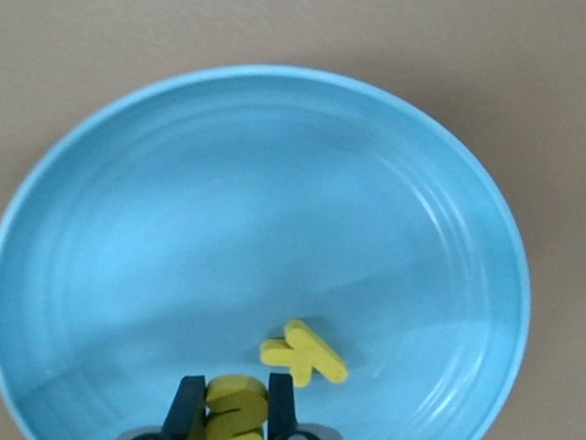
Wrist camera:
(1) Check if the point at x=73, y=291 is closer to camera than the point at x=360, y=99. True or false?
Solution: False
(2) What's the camera's distance to the round mid-blue plate near x=108, y=223?
Solution: Roughly 0.18 m.
(3) The point at x=454, y=350 is how far from the camera?
Solution: Approximately 0.21 m.
(4) i need the depth for the point at x=559, y=331
Solution: The point at x=559, y=331 sits about 0.22 m away.
(5) Quick one: depth of the point at x=118, y=58?
Solution: It's about 0.17 m away.
(6) Check which of the point at x=468, y=343 and the point at x=75, y=146 is farther from the camera.
Solution: The point at x=468, y=343 sits farther back.
(7) Now find how far the round mid-blue plate near x=108, y=223 is from the point at x=454, y=350.
Solution: 0.15 m
